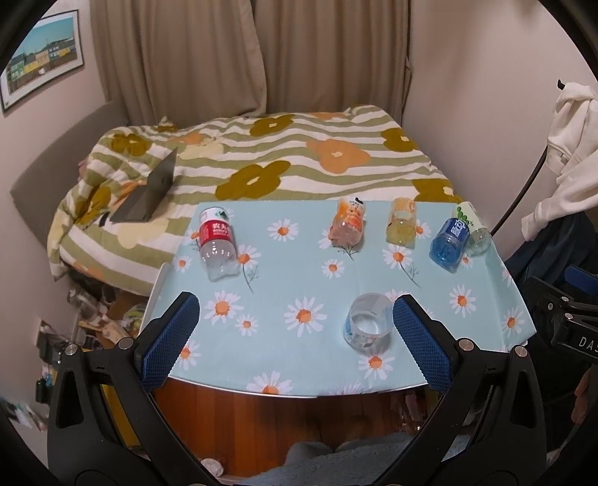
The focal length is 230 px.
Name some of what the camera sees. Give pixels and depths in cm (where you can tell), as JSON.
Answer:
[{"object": "table", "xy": [310, 359], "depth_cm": 28.3}, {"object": "clear cup", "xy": [367, 327]}, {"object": "daisy-print cloth", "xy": [284, 284], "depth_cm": 37.1}]

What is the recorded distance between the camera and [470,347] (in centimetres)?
6.1

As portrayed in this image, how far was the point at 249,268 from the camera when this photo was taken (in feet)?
1.293

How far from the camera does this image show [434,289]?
0.343 meters

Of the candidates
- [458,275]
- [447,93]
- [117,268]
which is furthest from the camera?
[447,93]

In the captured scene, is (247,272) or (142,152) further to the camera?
(142,152)

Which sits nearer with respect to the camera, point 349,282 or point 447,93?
point 349,282

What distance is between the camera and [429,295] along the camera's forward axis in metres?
0.336

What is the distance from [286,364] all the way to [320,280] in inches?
5.87

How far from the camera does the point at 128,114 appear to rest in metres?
1.245

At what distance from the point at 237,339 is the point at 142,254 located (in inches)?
24.26

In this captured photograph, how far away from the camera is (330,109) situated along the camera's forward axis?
1.467m

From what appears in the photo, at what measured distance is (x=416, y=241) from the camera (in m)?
0.420

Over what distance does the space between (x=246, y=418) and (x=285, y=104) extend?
1.819 meters

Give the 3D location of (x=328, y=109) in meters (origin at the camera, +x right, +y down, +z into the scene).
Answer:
(0.225, -0.841, 1.468)

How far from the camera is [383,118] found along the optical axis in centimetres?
120.0

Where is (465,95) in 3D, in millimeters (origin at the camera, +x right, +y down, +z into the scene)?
(768, -605, 706)

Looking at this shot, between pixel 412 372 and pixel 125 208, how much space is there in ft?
3.623
